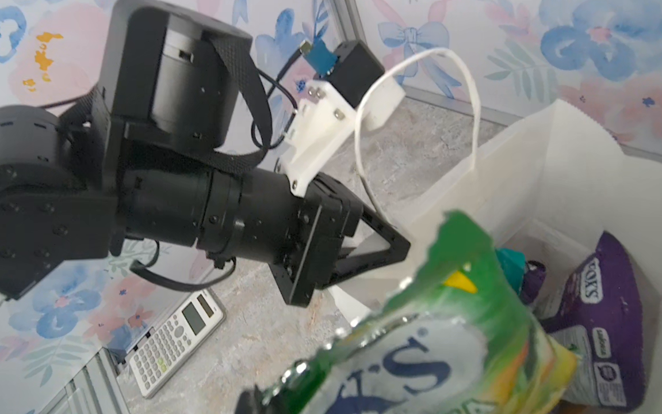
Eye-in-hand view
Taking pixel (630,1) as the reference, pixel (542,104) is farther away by 16 cm.
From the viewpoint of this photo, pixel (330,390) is 10 cm away.
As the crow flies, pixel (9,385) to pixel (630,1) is 97 cm.
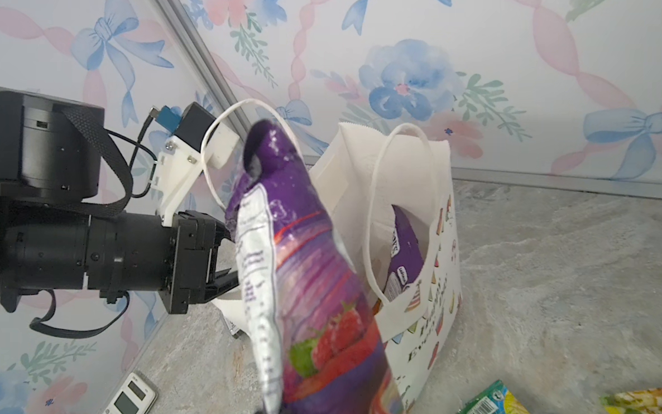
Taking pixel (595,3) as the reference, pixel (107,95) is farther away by 16 cm.
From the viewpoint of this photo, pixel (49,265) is 22 cm away.
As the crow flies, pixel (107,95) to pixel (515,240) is 68 cm.
